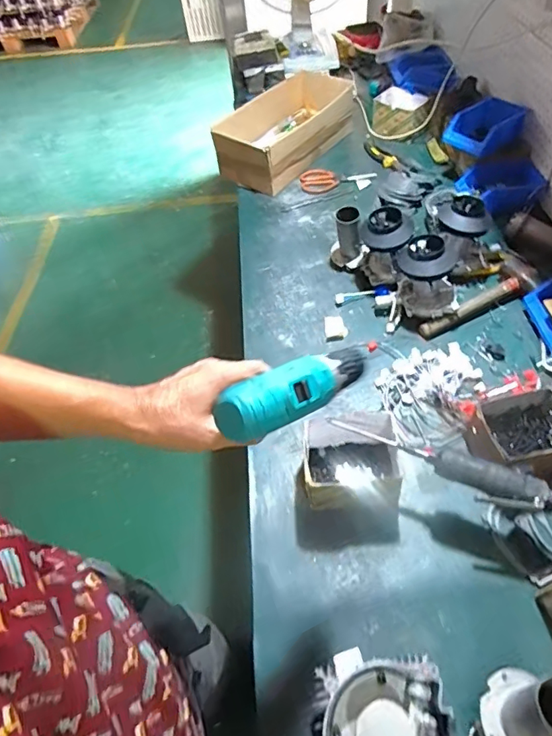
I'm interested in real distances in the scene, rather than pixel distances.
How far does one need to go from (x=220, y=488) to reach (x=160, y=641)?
116.3 centimetres

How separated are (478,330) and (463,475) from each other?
37.1 cm

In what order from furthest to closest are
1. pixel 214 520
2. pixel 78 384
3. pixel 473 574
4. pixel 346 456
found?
pixel 214 520
pixel 346 456
pixel 473 574
pixel 78 384

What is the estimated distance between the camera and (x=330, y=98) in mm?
1408

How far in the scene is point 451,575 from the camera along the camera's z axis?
706 millimetres

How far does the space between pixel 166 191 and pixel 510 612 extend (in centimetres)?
249.0

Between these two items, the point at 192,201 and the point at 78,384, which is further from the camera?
the point at 192,201

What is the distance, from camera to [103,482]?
5.339 feet

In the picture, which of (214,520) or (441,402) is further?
(214,520)

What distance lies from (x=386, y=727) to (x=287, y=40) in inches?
80.59

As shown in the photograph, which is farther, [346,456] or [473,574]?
[346,456]

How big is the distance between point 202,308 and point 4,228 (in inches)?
46.01

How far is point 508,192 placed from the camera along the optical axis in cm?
108.8

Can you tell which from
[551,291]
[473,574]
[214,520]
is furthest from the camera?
[214,520]

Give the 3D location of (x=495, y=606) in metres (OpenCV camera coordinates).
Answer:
(0.293, 0.312, 0.674)

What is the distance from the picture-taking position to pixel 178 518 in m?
1.61

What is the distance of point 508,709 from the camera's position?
591 millimetres

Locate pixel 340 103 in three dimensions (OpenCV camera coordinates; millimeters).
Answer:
(184, -752, 1314)

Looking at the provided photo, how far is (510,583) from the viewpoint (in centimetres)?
68.7

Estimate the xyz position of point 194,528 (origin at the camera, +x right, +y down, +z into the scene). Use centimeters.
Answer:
(-24.6, 48.7, 159.2)

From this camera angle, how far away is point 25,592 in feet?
0.88

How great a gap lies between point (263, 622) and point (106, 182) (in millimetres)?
2504

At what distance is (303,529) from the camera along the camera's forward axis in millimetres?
768
